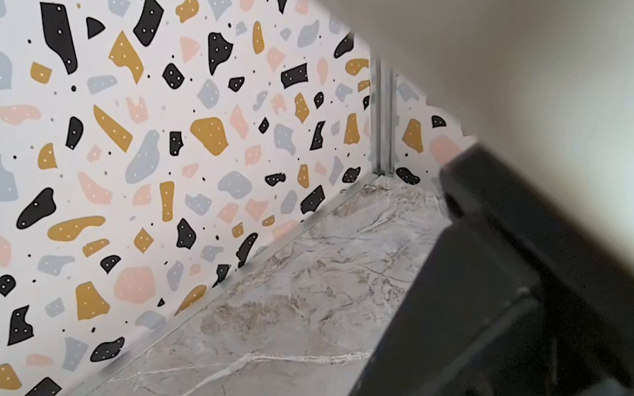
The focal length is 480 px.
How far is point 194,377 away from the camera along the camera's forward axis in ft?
1.70

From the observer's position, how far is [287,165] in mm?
738

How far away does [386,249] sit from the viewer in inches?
27.22

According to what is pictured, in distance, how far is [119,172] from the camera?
0.53 meters

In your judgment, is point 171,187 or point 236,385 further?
point 171,187

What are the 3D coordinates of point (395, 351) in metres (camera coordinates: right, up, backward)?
(0.015, -0.028, -0.091)

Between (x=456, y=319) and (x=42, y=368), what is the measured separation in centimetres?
56.6

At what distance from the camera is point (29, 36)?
0.43 metres

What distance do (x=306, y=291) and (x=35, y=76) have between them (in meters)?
0.39

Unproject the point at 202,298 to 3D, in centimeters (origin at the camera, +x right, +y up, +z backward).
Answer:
(-16.5, -13.6, -64.5)

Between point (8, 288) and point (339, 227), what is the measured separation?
1.507 ft

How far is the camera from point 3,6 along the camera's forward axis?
1.360 feet

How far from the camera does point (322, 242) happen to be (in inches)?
28.14

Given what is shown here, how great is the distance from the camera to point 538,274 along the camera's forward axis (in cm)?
8.8

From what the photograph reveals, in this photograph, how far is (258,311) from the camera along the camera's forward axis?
60.3cm

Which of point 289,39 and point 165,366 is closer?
point 165,366

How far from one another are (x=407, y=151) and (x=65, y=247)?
58.4 cm

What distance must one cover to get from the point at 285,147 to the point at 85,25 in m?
0.32

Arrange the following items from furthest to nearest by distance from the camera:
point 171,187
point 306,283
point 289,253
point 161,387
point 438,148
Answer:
point 438,148
point 289,253
point 306,283
point 171,187
point 161,387

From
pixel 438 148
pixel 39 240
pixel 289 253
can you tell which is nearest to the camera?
pixel 39 240

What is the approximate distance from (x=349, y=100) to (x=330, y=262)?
0.27 metres

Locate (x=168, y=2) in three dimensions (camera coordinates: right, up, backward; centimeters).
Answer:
(-16.3, 19.1, -53.5)

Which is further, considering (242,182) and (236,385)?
(242,182)
